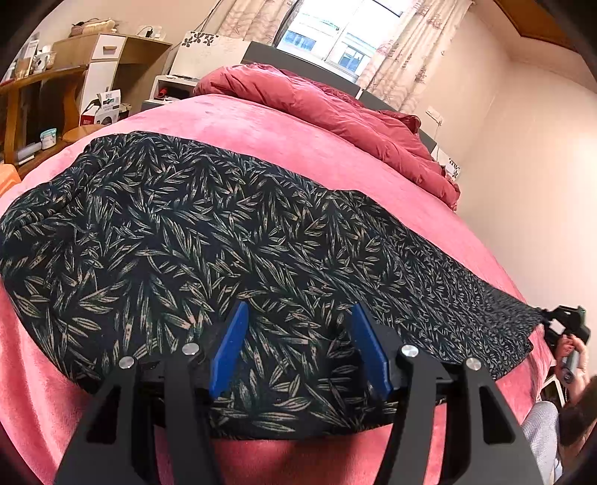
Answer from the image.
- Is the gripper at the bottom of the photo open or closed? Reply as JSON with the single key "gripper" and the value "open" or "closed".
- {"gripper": "open"}
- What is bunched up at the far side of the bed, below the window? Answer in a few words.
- a red quilted duvet
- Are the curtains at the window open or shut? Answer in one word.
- open
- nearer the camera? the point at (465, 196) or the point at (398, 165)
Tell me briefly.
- The point at (398, 165) is closer.
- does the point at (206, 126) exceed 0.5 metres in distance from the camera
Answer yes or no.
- No.
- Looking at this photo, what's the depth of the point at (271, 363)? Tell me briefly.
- Roughly 0.095 metres from the viewpoint.
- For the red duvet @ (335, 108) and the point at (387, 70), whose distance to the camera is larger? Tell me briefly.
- It would be the point at (387, 70).
